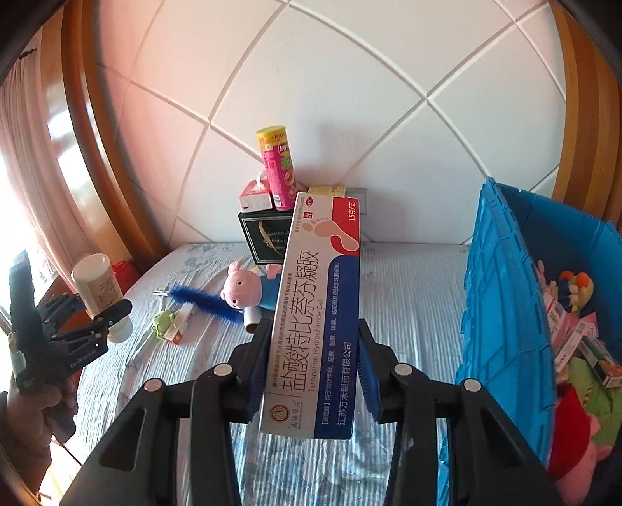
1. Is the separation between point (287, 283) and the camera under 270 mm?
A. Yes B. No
A
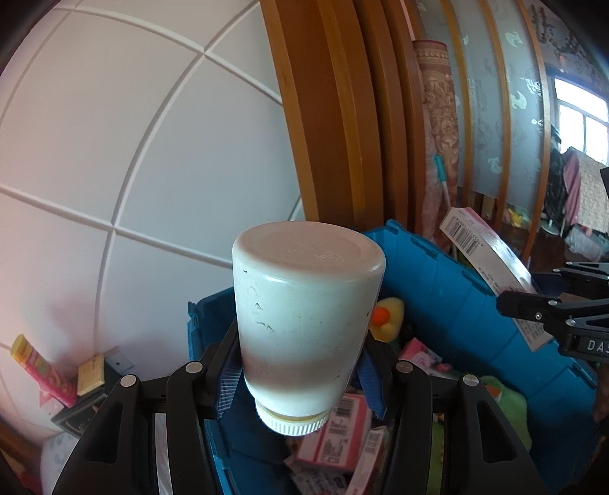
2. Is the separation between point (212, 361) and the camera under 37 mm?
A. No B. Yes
A
